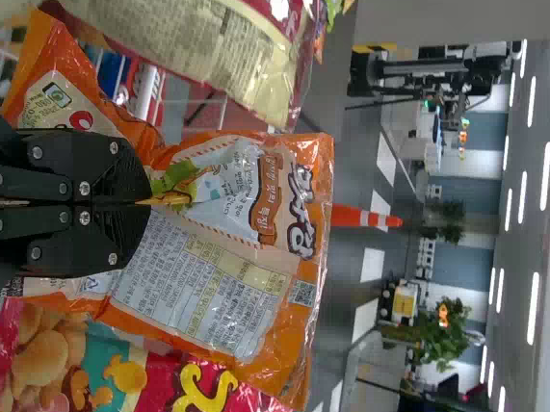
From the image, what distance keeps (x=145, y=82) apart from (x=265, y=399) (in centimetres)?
30.5

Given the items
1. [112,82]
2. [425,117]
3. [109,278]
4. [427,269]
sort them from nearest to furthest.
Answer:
1. [109,278]
2. [112,82]
3. [425,117]
4. [427,269]

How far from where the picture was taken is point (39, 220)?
111 millimetres

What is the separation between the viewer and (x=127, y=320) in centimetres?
19.8

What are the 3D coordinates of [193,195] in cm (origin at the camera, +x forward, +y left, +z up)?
(18.4, 3.9, 0.5)

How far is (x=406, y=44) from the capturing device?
80.61 inches

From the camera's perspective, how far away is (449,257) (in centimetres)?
675.8

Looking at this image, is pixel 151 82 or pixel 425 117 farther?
pixel 425 117

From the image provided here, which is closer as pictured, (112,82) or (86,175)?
(86,175)

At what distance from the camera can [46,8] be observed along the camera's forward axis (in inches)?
10.16

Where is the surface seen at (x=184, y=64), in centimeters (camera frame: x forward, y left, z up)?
(28.0, 6.7, 10.6)

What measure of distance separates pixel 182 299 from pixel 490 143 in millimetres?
7290

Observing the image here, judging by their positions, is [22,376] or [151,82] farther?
[151,82]

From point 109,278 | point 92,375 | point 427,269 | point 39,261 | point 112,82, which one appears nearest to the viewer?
point 39,261

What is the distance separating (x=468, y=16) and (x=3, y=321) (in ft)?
6.977

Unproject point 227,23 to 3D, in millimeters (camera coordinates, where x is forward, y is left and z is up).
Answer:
(276, 35, 135)

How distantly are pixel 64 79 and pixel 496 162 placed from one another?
724.4 centimetres

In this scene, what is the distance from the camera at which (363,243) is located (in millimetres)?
4886

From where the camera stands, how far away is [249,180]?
0.195 m

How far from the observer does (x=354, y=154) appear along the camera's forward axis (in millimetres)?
4253

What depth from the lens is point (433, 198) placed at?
6.968m

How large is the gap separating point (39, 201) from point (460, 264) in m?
7.424

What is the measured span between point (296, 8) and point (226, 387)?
30.1 centimetres
